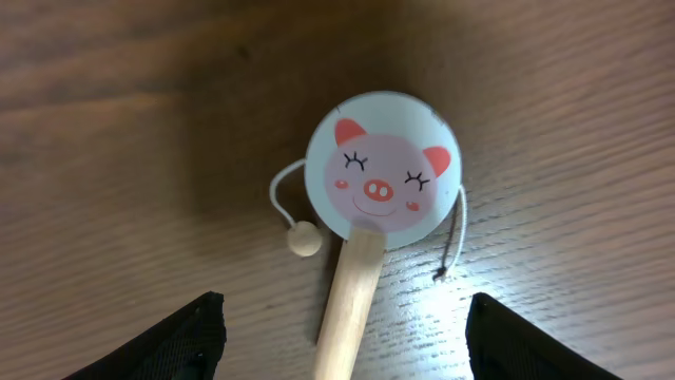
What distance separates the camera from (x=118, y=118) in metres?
0.12

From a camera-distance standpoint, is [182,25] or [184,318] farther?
[182,25]

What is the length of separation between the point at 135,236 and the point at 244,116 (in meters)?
0.07

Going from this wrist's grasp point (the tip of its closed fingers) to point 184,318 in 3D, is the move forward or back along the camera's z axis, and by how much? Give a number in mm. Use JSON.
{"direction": "back", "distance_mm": 17}

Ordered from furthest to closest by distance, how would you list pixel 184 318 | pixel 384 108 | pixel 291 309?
1. pixel 291 309
2. pixel 384 108
3. pixel 184 318

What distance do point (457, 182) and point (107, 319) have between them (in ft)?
0.49

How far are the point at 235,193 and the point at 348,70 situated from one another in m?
0.06

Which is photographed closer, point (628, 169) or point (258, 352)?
point (628, 169)

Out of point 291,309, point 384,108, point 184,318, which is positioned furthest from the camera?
point 291,309

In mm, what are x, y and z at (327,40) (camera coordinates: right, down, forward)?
(-5, -50, 113)

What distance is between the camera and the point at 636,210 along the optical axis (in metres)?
0.12

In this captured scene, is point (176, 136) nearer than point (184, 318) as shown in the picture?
No

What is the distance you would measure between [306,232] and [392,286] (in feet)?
0.13

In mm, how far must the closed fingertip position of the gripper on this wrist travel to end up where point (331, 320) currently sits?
29

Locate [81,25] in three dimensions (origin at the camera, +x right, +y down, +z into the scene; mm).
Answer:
(-90, -57, 118)

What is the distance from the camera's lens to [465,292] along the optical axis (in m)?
0.13

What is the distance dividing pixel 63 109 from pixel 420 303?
0.15 meters

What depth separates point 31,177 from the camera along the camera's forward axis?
13.1cm

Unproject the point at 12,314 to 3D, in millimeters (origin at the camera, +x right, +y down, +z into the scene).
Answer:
(-139, 52, 144)

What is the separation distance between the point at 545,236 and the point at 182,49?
143 mm

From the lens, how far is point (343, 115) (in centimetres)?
10.9

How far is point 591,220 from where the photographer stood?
11.9 cm

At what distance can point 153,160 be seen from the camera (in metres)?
0.13

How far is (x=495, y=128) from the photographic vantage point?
0.12 m

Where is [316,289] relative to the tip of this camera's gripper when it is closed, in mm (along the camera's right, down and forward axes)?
(-8, 4, 36)

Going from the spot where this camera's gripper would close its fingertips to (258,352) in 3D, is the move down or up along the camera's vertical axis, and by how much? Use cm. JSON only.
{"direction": "down", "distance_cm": 3.2}

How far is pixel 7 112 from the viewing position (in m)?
0.13
